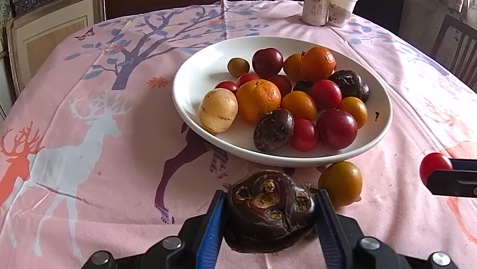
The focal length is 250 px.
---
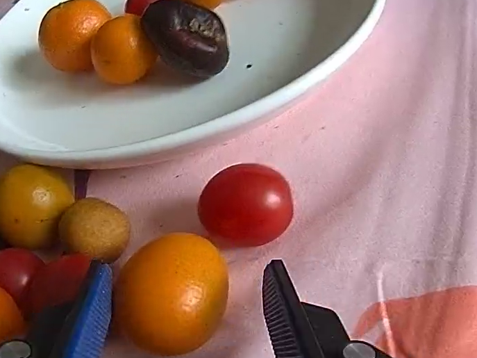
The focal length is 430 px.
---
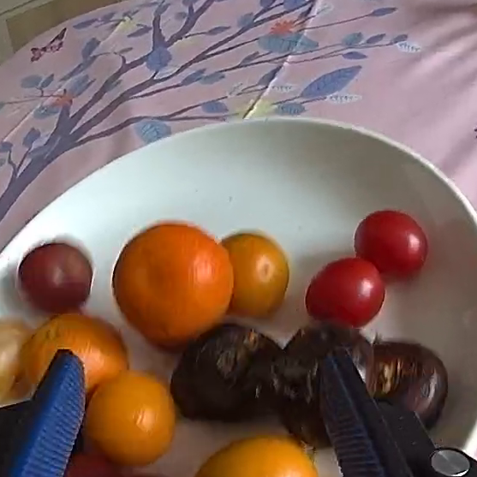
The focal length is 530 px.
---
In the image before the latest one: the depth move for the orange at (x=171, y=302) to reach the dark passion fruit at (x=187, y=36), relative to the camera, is farther
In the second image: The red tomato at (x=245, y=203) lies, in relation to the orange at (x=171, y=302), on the right side of it in the image.
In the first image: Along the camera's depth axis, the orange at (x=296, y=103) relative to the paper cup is closer.
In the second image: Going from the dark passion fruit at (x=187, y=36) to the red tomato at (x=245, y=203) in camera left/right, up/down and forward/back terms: 0.8 in to the right, 2.8 in down and 2.1 in back.
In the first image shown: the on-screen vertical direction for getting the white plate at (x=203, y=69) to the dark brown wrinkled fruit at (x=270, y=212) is down
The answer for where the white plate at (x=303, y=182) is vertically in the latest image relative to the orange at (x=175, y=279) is up.
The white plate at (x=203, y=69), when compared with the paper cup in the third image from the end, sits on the left.
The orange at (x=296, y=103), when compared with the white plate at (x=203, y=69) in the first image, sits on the right.
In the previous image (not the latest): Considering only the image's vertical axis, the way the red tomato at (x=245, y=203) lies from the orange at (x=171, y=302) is up.
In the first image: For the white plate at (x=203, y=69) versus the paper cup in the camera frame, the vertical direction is down.
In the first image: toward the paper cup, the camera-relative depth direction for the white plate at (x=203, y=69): farther
